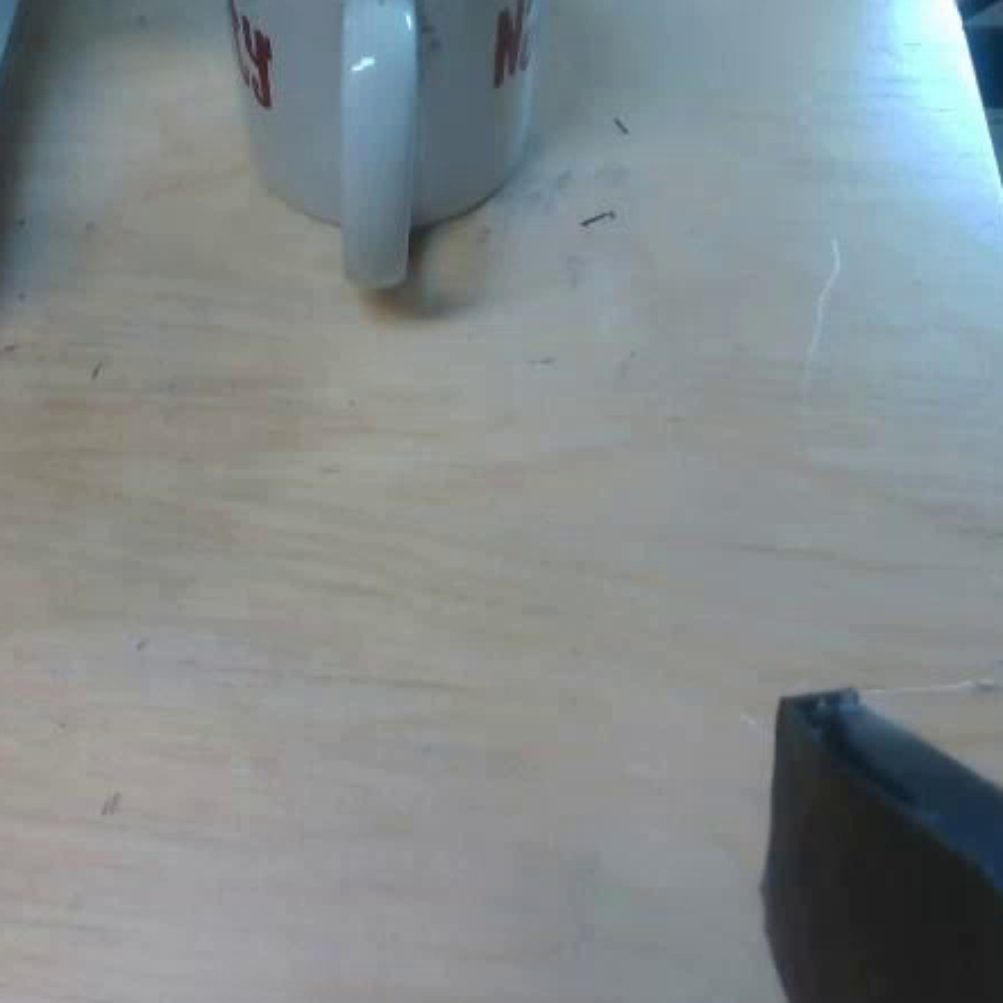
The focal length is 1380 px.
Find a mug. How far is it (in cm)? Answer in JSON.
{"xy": [386, 55], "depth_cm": 29.7}
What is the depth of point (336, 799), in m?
0.29
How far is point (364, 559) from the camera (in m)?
0.32
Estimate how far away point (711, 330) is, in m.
0.35
